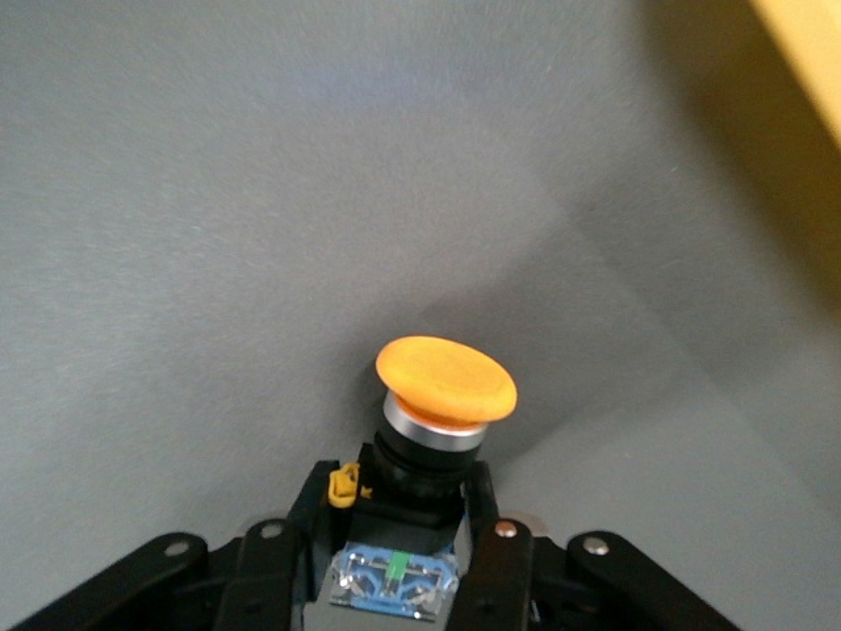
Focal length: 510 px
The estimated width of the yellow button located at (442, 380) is 3.8cm.
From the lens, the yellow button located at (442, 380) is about 13.4cm away.
